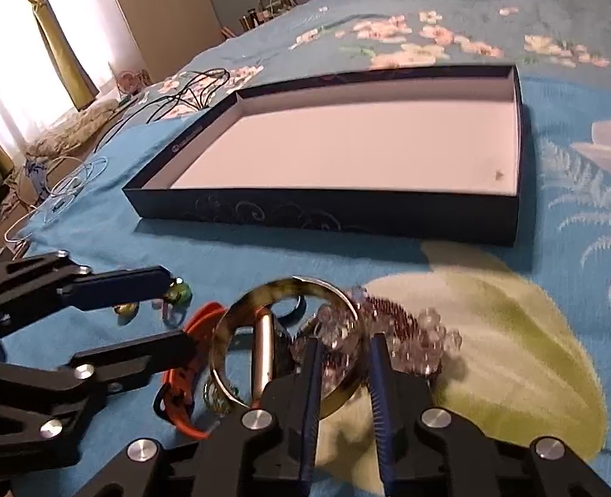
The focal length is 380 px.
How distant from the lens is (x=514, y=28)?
695mm

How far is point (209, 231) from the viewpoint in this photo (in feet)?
0.850

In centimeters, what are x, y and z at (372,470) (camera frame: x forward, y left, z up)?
(11.7, -2.3, -8.0)

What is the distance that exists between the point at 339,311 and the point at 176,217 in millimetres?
179

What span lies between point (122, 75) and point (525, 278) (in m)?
2.906

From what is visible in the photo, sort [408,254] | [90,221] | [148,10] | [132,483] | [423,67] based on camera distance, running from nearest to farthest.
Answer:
[132,483]
[408,254]
[423,67]
[90,221]
[148,10]

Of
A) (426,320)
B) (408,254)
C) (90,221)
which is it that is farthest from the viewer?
(90,221)

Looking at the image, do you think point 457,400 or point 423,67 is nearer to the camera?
point 457,400

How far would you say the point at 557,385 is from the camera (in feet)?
0.362

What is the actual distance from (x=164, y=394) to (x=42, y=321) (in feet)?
0.628

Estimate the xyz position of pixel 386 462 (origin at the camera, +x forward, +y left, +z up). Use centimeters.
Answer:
(6.7, -1.6, -4.4)

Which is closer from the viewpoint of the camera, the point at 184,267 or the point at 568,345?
the point at 568,345

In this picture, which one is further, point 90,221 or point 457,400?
point 90,221

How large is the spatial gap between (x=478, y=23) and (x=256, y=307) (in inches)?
36.77

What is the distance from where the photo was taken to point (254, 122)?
384 millimetres

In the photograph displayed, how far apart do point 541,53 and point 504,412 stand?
0.749m

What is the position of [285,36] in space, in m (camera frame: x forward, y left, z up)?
(1.051, 0.078, 0.669)

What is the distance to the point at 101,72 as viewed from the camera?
2273mm

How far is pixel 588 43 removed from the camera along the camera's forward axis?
1.829ft

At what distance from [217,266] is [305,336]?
8.8cm

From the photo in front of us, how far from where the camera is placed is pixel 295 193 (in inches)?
8.14

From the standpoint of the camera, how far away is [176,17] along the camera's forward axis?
7.500ft

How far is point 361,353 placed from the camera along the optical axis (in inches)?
5.35
